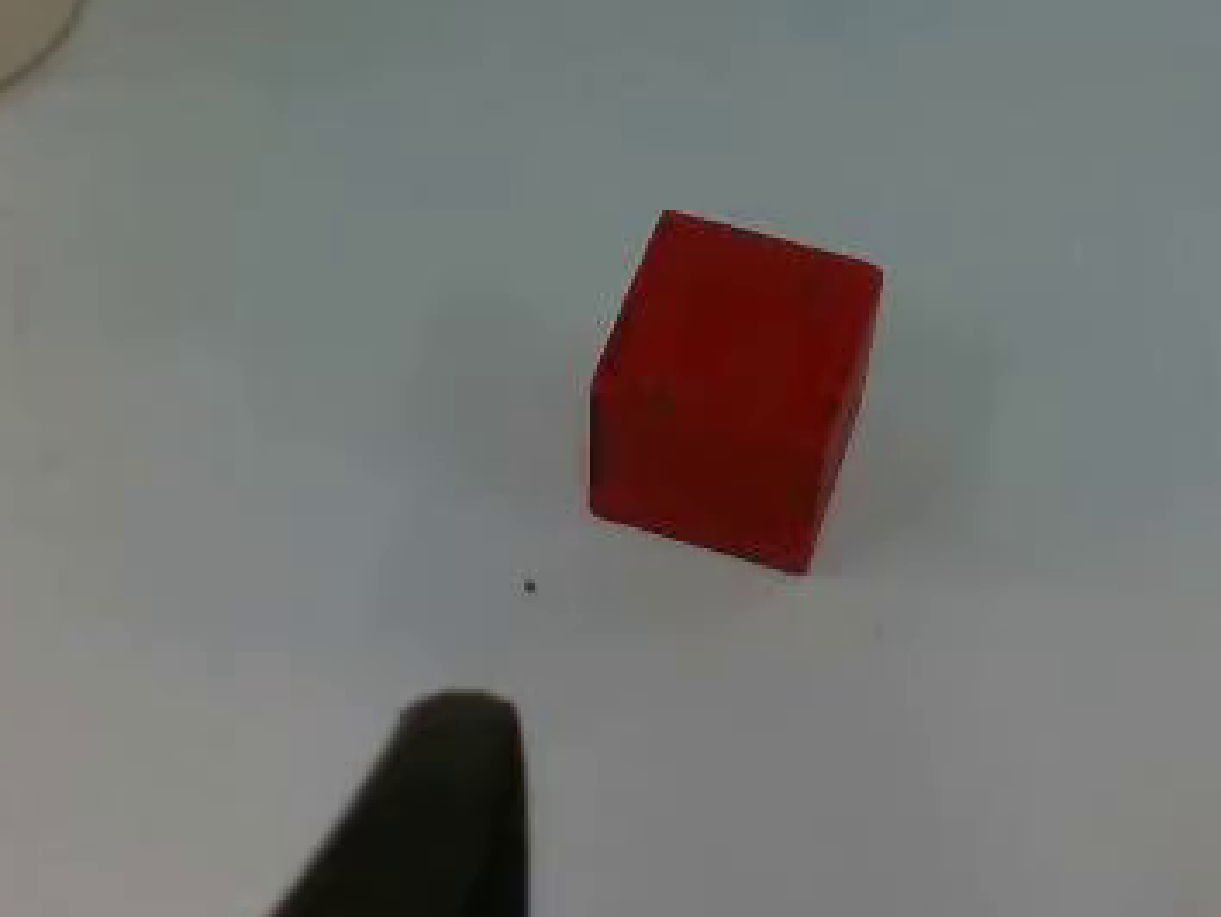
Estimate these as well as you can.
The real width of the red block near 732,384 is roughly 5.1 centimeters.
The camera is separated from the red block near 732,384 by 41.0 centimeters.
